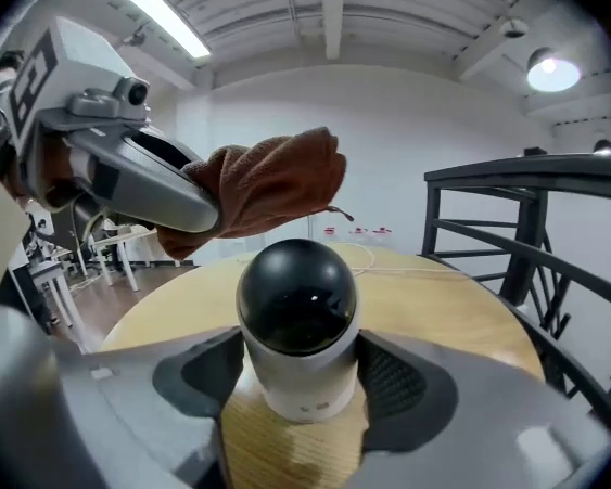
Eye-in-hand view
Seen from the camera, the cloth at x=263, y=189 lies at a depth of 0.089 m.
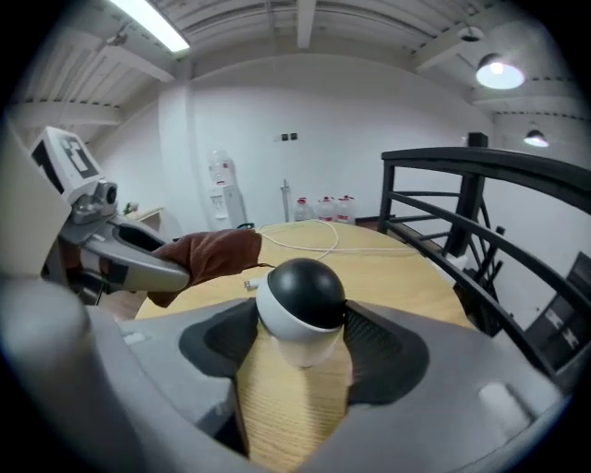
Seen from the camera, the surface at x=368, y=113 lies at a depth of 1.389 m.
